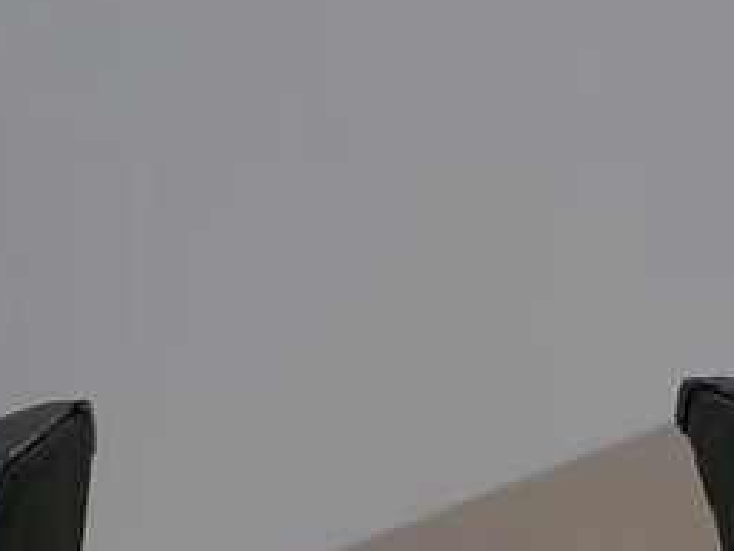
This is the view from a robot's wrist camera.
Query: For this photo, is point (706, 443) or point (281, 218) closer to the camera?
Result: Point (706, 443)
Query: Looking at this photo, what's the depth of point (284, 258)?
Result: Approx. 590 millimeters
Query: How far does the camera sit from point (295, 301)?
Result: Approx. 596 millimeters
